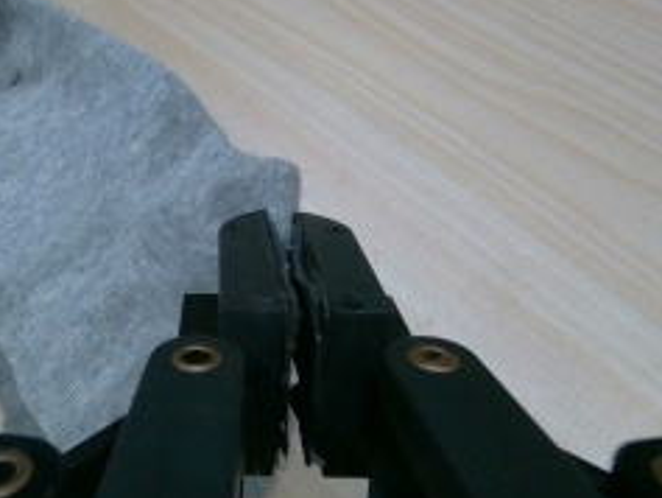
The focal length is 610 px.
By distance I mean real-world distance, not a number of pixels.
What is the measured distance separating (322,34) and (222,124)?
63mm

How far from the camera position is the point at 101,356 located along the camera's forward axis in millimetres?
121

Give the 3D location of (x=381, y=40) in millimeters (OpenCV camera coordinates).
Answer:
(20, -86, 254)

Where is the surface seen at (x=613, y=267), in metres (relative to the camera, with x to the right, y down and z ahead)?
(0.087, 0.005, 0.207)

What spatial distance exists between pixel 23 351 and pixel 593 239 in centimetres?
17.5

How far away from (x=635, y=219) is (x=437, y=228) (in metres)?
0.064

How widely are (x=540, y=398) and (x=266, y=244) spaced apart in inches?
4.77

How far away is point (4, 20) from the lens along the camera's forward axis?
151mm

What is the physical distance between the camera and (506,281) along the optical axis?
0.202 meters

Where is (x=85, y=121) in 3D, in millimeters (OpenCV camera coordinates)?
(-63, -33, 148)

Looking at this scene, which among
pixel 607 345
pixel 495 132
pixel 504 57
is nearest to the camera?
pixel 607 345

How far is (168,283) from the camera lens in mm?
123

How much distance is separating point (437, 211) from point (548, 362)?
5.8 cm

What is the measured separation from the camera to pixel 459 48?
0.834 ft

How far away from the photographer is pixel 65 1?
260mm

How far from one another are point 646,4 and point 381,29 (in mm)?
109

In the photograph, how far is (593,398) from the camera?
0.185 meters

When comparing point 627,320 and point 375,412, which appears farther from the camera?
point 627,320

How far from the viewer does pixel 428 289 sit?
7.81 inches

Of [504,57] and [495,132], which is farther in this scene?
[504,57]

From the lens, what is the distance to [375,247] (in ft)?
0.672

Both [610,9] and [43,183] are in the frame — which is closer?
[43,183]

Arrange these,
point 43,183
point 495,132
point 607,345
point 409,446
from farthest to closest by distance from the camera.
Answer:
point 495,132, point 607,345, point 43,183, point 409,446
